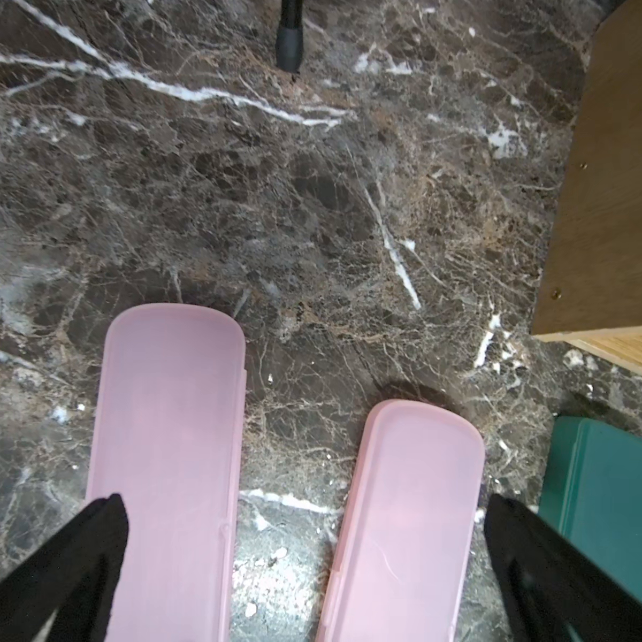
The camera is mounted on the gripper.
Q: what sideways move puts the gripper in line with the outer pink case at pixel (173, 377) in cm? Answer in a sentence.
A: I'd say 7.4 cm left.
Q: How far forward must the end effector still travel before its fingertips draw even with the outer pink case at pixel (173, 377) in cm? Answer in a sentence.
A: It's 9.4 cm.
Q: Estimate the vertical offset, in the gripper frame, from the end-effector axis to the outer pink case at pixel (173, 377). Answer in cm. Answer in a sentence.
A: Go 2.8 cm down.
